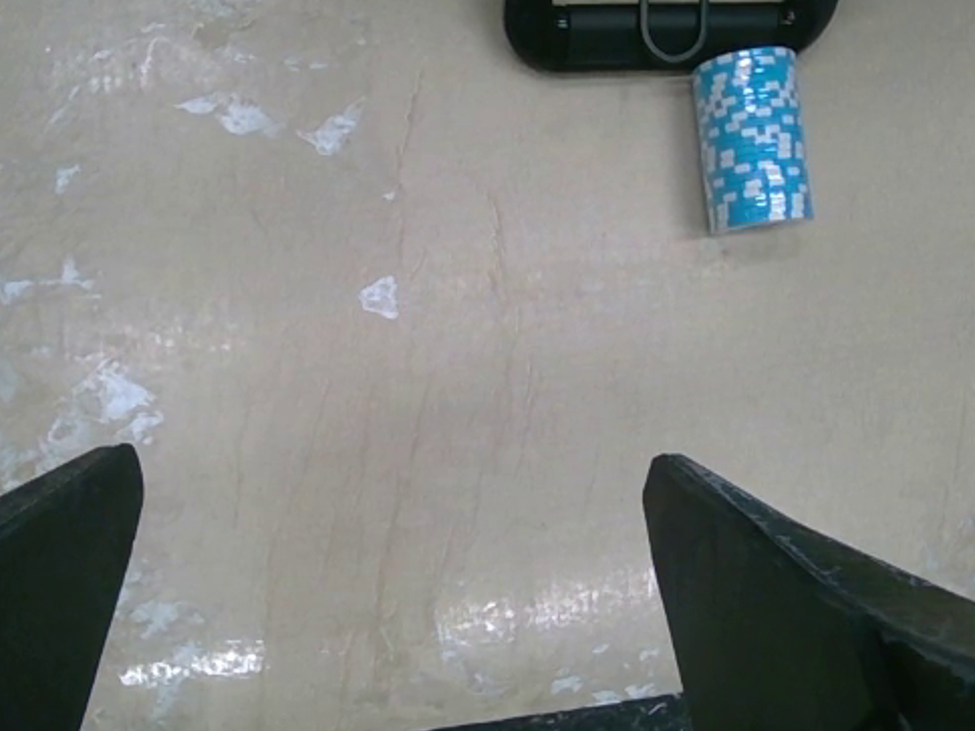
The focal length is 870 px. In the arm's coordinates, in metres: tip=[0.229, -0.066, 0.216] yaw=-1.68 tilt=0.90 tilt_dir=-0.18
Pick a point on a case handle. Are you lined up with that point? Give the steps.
Case handle: pixel (659, 27)
Going straight down, the gripper lands at: (364, 409)
Gap right in the picture ~ 0.115 m
Gap up in the picture ~ 0.155 m
Picture right, in the arm's axes = (cos(yaw), sin(yaw)) = (cos(-1.68), sin(-1.68)) = (-0.109, -0.994)
Picture up, in the arm's axes = (-sin(yaw), cos(yaw)) = (0.994, -0.109)
Move = gap right * picture right + gap up * picture up = 0.115 * (-0.109, -0.994) + 0.155 * (0.994, -0.109) = (0.142, -0.131) m
New position = tip + move = (0.229, -0.066) + (0.142, -0.131) = (0.371, -0.197) m
Distance to move = sqrt(0.142**2 + (-0.131)**2) = 0.193 m
Lined up (within 0.02 m)? 0.193 >= 0.02, so no
